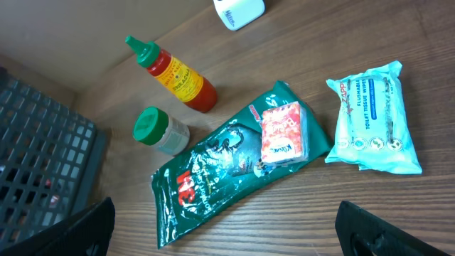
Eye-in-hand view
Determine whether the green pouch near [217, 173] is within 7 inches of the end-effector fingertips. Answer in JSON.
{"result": false}
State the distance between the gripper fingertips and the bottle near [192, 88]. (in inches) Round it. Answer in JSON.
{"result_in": 12}
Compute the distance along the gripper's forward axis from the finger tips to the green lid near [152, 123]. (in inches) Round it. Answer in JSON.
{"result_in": 11}
